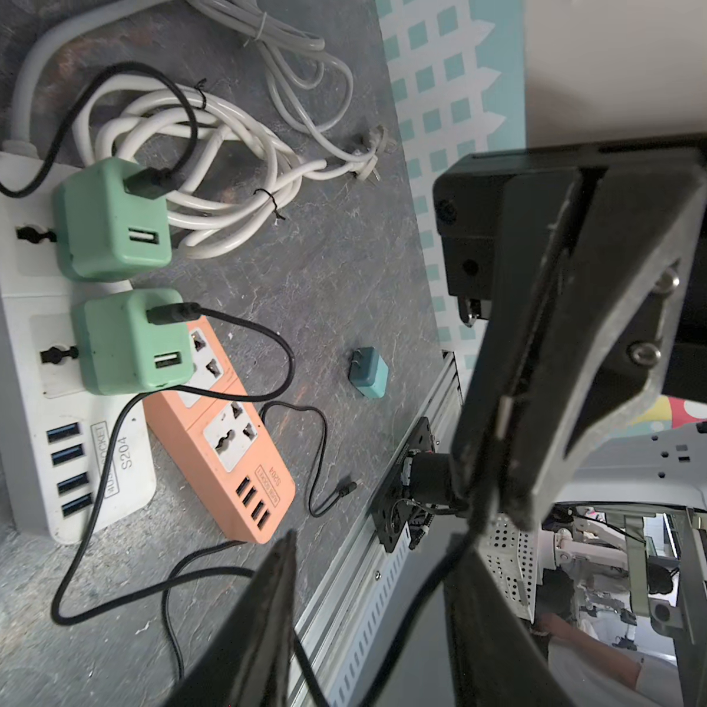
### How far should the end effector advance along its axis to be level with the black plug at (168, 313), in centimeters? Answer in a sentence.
The gripper's remaining advance to be level with the black plug at (168, 313) is 8.7 centimeters.

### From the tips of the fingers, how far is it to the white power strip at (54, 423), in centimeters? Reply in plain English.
Distance from the fingertips to the white power strip at (54, 423): 15.4 centimeters.

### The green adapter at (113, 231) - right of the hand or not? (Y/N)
N

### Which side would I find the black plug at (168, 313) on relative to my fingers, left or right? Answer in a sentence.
From the hand's current position, the black plug at (168, 313) is to the left.

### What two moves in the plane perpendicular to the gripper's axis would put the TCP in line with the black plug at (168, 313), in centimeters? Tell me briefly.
It's 8.1 centimeters to the left and 2.6 centimeters up.

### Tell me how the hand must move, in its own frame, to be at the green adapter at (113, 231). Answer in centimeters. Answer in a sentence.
Shift 10.0 centimeters to the left, 5.5 centimeters up and 9.4 centimeters forward.

